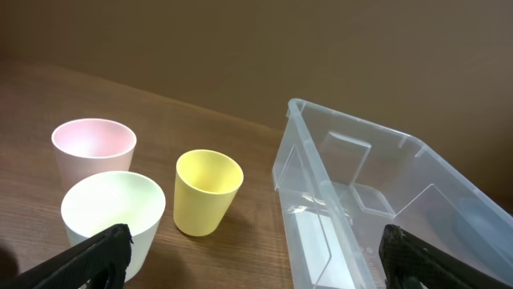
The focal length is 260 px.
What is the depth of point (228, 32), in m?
0.54
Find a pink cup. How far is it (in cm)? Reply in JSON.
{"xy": [93, 141], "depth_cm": 30.7}
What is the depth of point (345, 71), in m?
0.58
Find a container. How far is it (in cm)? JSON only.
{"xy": [362, 179], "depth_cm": 52.3}
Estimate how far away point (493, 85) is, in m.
0.61
